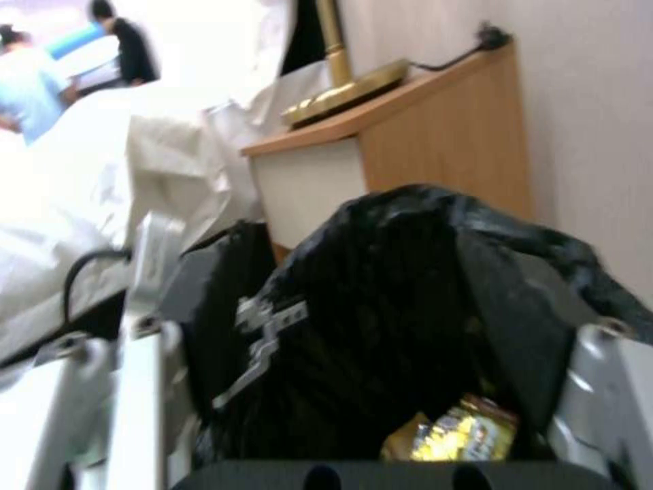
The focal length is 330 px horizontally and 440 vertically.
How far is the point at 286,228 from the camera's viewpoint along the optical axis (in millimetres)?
629

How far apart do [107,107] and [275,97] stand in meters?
0.365

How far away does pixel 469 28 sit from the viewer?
0.631 metres

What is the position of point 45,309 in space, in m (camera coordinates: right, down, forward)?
(-0.479, 0.080, 0.561)

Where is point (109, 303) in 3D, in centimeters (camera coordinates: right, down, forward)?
(-42.2, 8.3, 64.2)

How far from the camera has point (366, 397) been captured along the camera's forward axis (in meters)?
0.313

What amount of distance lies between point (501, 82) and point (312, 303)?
0.411 m

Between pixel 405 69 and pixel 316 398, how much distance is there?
1.378 feet

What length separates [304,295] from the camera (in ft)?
0.902

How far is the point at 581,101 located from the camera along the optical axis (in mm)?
523

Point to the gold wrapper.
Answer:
(452,436)

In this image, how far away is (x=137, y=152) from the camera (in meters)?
0.551

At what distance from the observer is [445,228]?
0.242 metres

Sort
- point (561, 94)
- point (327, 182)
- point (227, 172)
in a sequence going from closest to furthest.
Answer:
point (327, 182), point (561, 94), point (227, 172)

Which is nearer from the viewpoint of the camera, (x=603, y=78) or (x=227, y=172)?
(x=603, y=78)

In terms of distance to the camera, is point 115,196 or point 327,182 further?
point 115,196

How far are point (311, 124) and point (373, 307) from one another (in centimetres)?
30.0

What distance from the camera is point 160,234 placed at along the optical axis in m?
0.220
